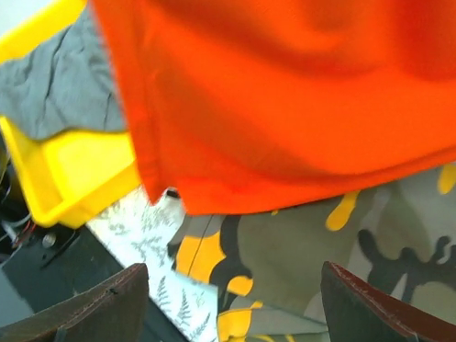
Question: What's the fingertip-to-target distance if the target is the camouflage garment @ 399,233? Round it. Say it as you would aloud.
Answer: Twenty-five centimetres.

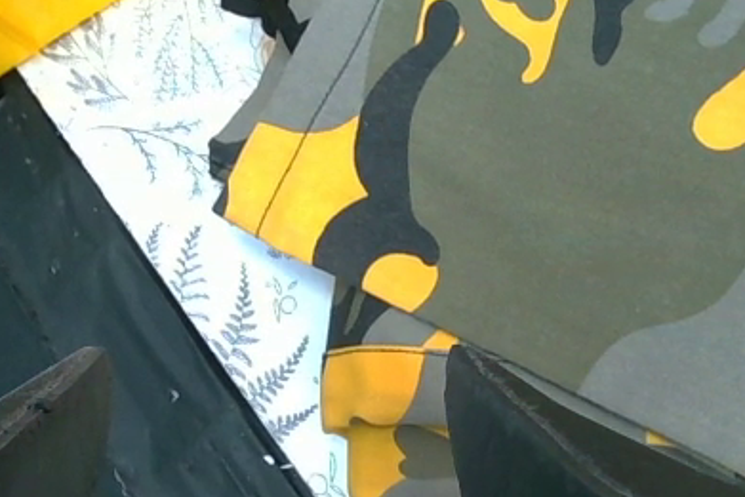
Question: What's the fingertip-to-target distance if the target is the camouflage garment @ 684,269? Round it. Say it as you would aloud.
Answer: Fifteen centimetres.

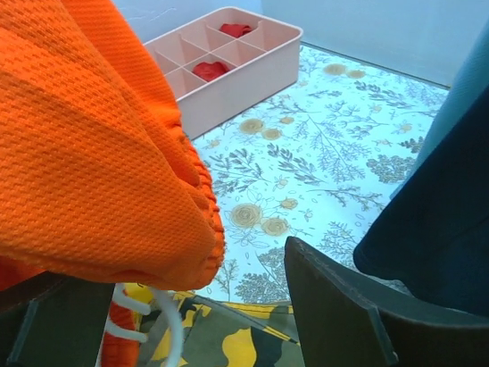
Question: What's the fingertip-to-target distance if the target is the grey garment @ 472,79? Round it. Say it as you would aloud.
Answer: Twenty-one centimetres.

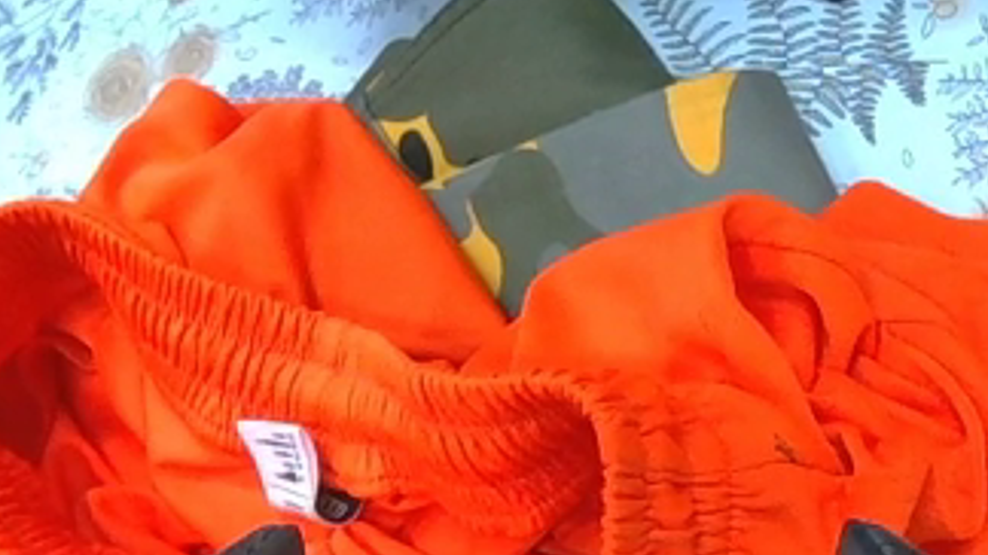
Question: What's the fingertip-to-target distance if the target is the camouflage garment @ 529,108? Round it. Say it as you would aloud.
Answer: Twenty-seven centimetres.

